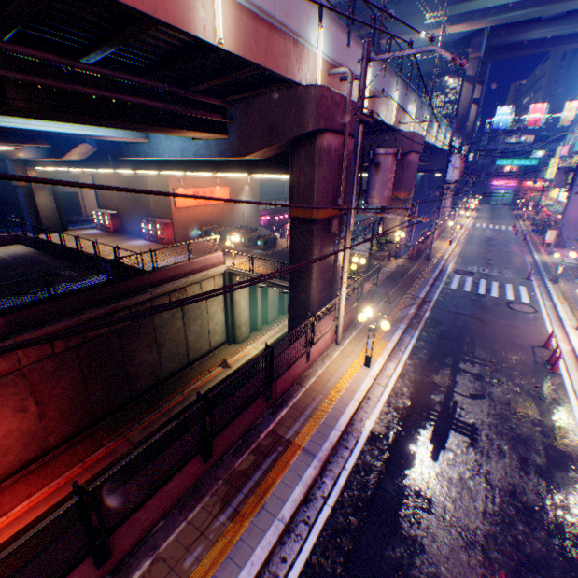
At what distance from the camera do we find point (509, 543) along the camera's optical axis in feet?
19.5

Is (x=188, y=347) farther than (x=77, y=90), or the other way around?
(x=188, y=347)

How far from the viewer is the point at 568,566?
562cm

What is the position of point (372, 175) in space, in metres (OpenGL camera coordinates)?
(2.54, 3.48, -9.18)

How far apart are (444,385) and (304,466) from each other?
602 centimetres

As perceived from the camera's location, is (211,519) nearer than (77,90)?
Yes

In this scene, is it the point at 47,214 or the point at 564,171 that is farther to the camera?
the point at 47,214

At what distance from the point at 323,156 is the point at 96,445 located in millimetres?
16906

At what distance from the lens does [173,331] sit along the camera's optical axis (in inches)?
730

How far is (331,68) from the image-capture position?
11.7 metres

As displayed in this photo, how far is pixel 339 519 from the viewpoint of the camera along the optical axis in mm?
6269

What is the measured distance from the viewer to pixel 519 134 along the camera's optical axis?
2591 inches

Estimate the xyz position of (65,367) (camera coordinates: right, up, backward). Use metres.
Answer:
(-10.33, -3.64, -13.73)

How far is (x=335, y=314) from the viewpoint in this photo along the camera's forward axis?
38.8ft

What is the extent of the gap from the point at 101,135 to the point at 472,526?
18.4 meters

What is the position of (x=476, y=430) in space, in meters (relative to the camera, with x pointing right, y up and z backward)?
(5.35, -4.05, -8.54)

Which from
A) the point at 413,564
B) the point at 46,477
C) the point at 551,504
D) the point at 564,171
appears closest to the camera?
the point at 413,564

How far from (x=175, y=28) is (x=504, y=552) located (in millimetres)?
12503

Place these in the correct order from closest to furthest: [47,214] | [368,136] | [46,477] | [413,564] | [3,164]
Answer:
[413,564] < [46,477] < [368,136] < [47,214] < [3,164]

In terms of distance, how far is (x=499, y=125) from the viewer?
68.3m

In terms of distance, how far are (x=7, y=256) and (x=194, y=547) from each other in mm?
26716

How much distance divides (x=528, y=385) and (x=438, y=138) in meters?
31.5

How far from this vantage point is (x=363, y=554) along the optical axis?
18.7 feet
